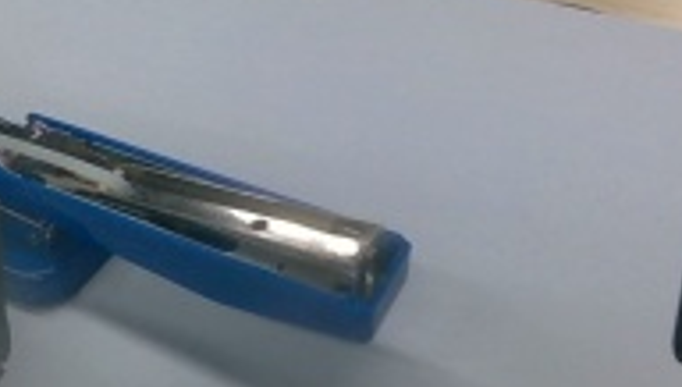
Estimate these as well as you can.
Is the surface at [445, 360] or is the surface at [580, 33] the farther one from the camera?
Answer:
the surface at [580, 33]
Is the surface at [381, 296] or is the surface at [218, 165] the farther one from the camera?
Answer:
the surface at [218, 165]
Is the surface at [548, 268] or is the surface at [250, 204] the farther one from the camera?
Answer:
the surface at [548, 268]
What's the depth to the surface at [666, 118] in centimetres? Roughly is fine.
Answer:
27cm
